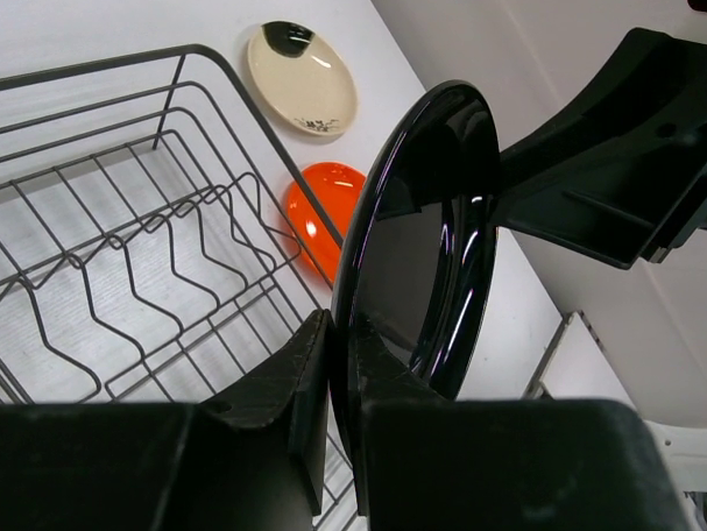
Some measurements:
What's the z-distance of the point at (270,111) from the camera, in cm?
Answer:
About 51.3 cm.
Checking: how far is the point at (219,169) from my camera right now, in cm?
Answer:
About 45.5 cm.
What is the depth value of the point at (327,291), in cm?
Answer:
About 49.2 cm.
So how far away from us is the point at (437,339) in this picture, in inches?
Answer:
About 8.9 in.
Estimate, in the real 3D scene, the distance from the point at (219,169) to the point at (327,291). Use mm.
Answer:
About 167 mm.
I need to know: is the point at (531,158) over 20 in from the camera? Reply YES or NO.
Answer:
NO.
